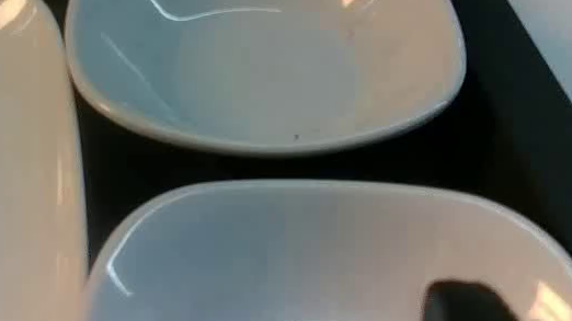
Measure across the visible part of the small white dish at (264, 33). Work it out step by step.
Physical size: about 12.8 cm
Edges: (66, 36), (461, 36)
Apparent size = 461 - 66 = 395 px
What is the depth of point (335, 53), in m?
0.361
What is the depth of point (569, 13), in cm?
39.6
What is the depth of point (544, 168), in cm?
28.8
